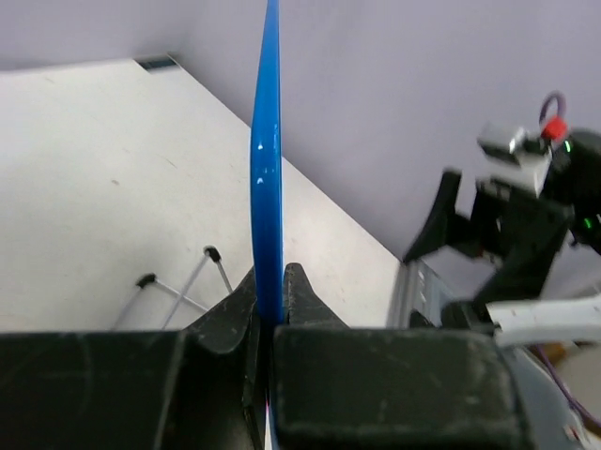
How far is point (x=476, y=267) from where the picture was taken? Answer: ~882 millimeters
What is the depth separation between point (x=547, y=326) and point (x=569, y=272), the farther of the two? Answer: ~250 millimeters
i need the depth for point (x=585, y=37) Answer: ~613 millimeters
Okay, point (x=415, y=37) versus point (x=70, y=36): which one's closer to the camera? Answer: point (x=70, y=36)
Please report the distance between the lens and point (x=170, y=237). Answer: ~506 millimeters
